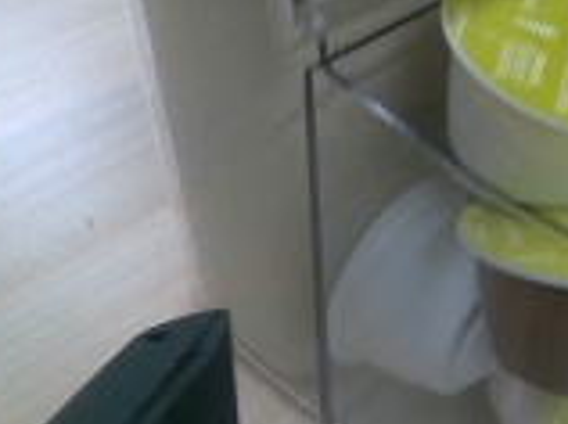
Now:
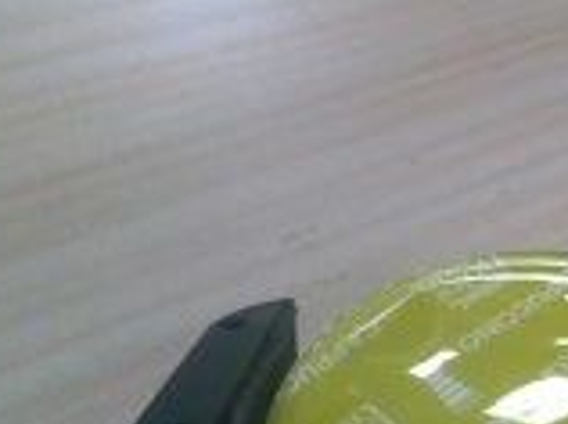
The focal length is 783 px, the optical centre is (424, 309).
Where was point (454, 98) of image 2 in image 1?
out of view
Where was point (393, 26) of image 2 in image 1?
out of view
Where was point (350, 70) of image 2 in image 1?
out of view
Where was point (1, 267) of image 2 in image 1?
out of view
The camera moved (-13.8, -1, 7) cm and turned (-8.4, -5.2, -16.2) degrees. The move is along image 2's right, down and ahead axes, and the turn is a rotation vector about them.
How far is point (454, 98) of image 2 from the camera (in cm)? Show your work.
Match in image 1: out of view, so can't triangulate
Depth ~ 16.0 cm
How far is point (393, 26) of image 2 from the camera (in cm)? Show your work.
Match in image 1: out of view, so can't triangulate
Depth ~ 16.8 cm
